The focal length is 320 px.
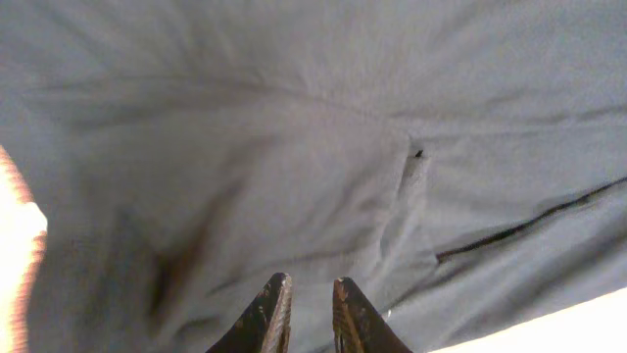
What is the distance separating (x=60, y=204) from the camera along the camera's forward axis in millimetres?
172

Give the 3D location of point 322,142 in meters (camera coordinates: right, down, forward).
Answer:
(0.005, -0.022, 0.199)

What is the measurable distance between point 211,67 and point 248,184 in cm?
7.0

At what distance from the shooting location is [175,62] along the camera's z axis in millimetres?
174

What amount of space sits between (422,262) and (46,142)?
241mm

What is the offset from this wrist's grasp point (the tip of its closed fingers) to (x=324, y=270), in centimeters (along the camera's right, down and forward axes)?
(0.8, 2.8, 11.7)

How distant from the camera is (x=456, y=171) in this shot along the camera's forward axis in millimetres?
223

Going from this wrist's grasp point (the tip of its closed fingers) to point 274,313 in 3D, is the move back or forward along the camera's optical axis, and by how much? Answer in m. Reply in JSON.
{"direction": "back", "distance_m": 0.027}

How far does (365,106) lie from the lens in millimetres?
201

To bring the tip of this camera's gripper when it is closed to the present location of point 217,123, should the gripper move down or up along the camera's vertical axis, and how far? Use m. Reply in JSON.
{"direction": "up", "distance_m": 0.065}

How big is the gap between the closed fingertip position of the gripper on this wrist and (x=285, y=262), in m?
0.114

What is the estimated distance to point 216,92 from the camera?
7.11 inches

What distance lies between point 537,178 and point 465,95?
0.296ft

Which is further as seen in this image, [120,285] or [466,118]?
[466,118]

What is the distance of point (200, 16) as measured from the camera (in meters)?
0.173

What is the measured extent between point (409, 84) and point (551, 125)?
4.74 inches

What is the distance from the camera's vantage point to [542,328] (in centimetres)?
26.5

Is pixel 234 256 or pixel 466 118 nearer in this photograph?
pixel 234 256

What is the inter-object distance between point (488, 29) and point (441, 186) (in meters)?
0.110

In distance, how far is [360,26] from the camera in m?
0.193

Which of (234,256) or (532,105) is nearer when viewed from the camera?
(234,256)

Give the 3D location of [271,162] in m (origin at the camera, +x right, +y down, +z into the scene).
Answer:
(-0.026, -0.009, 0.194)

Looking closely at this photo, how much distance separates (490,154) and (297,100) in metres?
0.144

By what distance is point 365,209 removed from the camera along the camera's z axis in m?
0.212

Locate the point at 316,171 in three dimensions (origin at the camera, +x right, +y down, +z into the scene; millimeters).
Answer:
(1, -4, 201)
